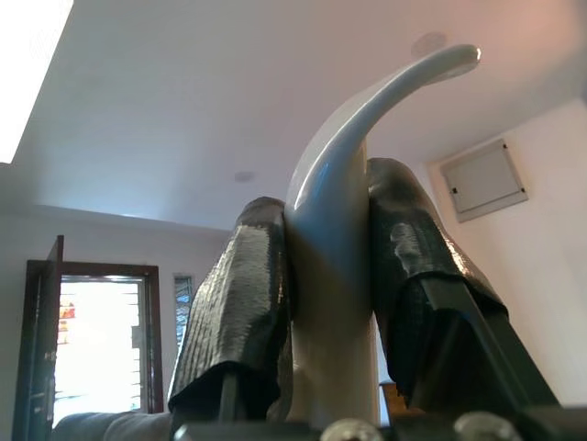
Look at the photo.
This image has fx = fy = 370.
The estimated depth of the surface at column 347, row 200 from the camera is 7 centimeters.
The camera sees the surface at column 333, row 317 at a depth of 8 centimeters.
The direct distance between the surface at column 350, row 243 and the surface at column 365, row 395 works out to 4 centimeters.
Looking through the camera, the surface at column 307, row 226 is about 7 centimeters away.
